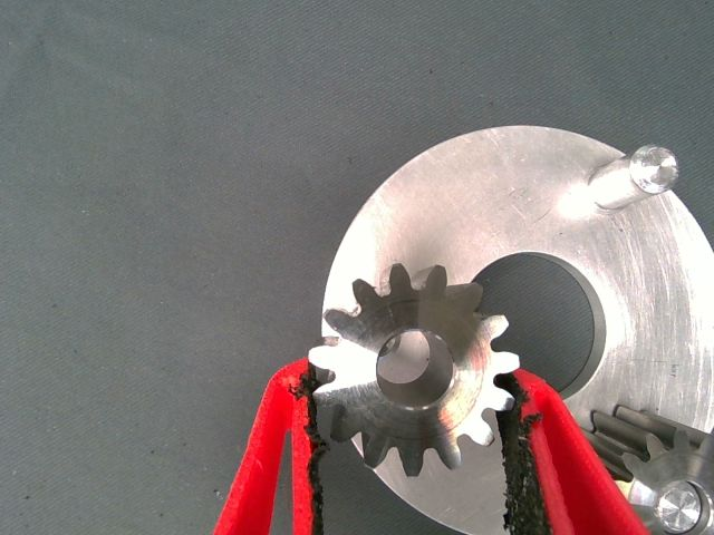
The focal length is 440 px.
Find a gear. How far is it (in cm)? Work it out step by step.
Pixel: (413, 415)
Endpoints: (384, 295), (455, 466)
Size in the image = √((455 − 384)² + (466 − 295)²) = 185 px
True size ≈ 3.6 cm
Distance = focal length × true size / size in the image = 440 × 3.6 / 185 = 8.6 cm
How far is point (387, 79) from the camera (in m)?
0.144
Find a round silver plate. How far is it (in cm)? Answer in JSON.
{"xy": [494, 194], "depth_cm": 13.5}
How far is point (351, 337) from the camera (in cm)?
8.5
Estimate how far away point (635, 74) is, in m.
0.149
